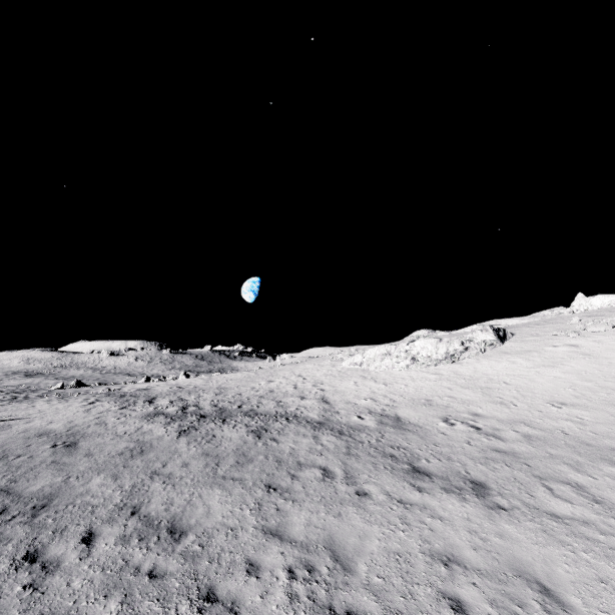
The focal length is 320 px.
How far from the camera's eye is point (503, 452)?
12693 mm

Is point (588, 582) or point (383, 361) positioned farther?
point (383, 361)

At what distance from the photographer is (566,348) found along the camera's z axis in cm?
2419

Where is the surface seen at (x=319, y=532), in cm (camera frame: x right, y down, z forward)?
(30, 576, 811)

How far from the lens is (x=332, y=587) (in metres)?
6.47

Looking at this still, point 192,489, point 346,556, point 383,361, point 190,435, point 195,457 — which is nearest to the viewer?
point 346,556

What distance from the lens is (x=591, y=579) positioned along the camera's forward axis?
6.68m

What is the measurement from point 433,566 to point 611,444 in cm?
1070

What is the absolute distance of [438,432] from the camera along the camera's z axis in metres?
15.0

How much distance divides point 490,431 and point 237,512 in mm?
11832

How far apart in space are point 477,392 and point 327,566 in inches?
660

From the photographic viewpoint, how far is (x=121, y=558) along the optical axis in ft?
23.2

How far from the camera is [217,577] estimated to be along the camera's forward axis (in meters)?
6.64

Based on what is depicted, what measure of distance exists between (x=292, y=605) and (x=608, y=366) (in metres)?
23.8

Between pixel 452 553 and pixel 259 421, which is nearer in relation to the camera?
pixel 452 553

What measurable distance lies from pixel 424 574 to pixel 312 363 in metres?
34.3

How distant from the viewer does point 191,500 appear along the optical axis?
30.8 ft

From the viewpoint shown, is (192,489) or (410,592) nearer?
(410,592)

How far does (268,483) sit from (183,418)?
9.96 m

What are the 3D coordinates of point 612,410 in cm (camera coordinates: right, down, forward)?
(1470, 501, 1526)

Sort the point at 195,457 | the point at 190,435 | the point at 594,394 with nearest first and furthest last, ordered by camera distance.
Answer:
the point at 195,457 < the point at 190,435 < the point at 594,394

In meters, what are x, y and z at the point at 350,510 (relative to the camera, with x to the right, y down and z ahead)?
(1.21, 5.80, 9.05)

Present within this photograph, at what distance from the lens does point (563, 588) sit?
6.49 metres
